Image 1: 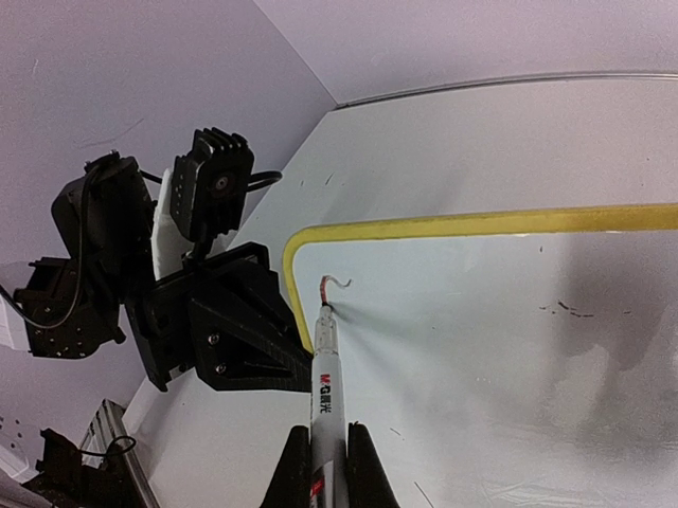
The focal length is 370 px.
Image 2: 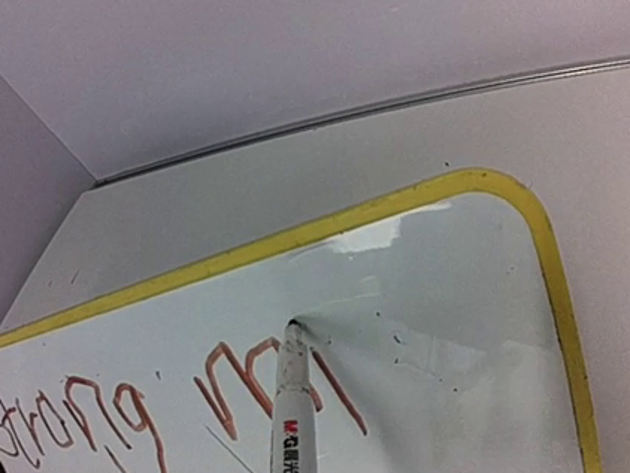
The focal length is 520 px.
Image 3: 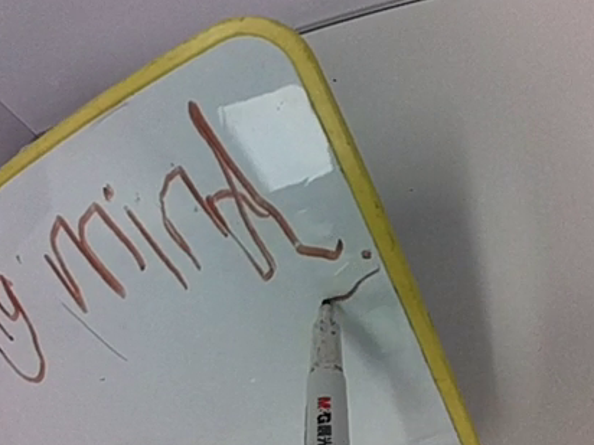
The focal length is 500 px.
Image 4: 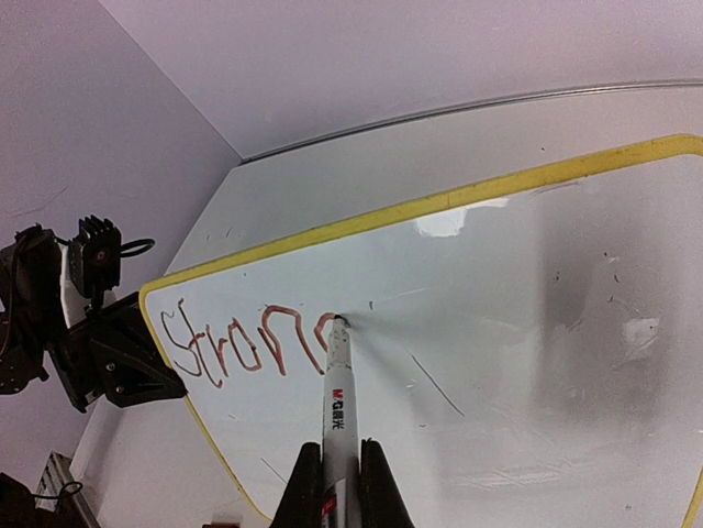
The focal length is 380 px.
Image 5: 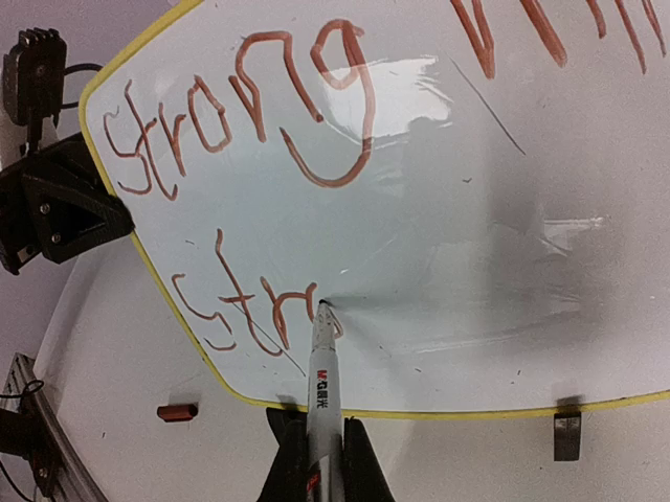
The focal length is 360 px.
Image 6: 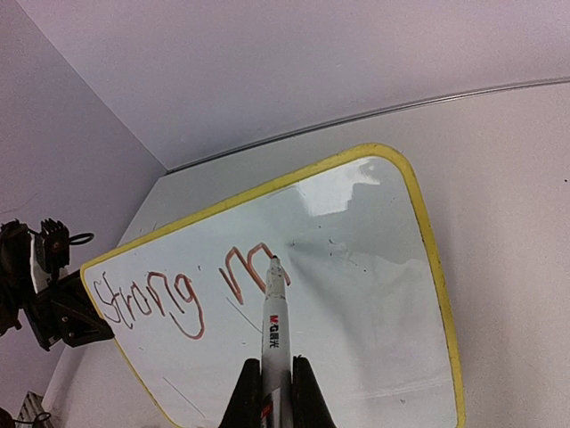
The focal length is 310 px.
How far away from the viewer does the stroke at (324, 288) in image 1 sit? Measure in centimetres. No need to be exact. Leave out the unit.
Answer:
14
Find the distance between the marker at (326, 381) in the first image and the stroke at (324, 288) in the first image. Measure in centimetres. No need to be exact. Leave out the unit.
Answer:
4
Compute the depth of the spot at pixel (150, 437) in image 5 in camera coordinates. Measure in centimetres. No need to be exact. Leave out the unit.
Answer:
27
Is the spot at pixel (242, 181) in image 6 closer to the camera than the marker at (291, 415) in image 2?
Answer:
No
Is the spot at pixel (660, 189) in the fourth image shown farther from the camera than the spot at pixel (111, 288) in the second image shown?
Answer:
No
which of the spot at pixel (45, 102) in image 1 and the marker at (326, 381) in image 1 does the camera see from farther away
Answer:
spot at pixel (45, 102) in image 1
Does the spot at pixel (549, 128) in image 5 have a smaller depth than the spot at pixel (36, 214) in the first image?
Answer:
Yes
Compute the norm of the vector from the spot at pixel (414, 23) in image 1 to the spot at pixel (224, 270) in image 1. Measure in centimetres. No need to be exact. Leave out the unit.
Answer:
50
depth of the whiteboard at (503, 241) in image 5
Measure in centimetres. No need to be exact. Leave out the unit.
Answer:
11
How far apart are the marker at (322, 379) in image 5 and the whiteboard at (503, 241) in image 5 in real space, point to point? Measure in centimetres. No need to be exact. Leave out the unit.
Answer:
7
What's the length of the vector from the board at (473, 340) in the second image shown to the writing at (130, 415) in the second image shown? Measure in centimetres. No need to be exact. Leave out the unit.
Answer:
13
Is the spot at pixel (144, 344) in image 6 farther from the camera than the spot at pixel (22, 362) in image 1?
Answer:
No
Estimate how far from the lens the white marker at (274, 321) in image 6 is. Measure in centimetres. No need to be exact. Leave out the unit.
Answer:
12
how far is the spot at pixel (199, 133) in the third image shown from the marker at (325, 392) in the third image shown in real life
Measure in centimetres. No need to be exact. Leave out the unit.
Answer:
8
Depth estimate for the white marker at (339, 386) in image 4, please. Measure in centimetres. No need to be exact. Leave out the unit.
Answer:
12
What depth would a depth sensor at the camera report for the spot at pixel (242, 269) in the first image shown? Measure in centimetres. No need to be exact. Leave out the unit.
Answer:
20
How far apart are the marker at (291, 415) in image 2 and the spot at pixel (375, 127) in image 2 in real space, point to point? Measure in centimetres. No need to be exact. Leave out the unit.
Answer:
44
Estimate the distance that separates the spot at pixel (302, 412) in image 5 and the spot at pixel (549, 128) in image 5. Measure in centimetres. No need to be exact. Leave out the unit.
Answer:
19
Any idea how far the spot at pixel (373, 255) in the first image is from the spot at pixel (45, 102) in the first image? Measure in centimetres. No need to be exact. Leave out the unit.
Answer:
57
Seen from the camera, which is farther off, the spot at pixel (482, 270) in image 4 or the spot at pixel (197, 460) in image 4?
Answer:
spot at pixel (197, 460) in image 4
